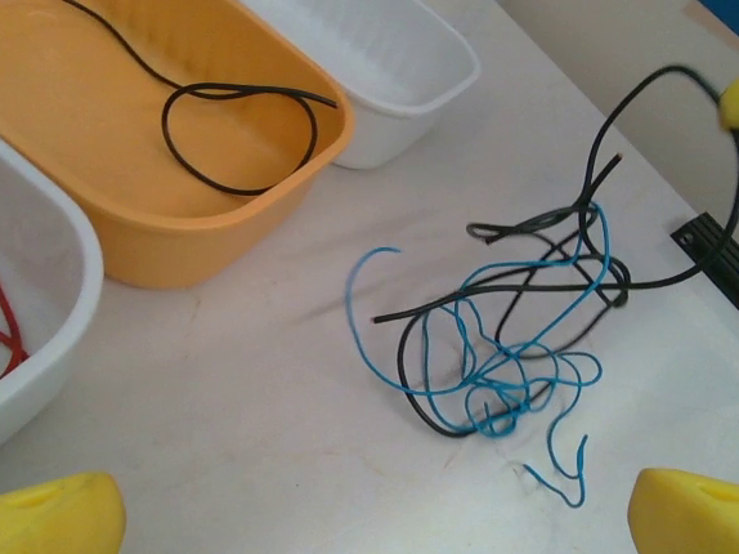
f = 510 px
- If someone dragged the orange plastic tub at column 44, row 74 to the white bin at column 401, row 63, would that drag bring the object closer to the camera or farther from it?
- farther
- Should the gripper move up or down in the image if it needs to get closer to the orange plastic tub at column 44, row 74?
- up
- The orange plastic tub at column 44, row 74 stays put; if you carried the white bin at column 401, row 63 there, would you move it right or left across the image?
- left
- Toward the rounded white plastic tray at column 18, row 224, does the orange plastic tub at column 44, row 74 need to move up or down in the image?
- down
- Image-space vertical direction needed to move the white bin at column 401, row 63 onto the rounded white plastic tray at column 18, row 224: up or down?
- down
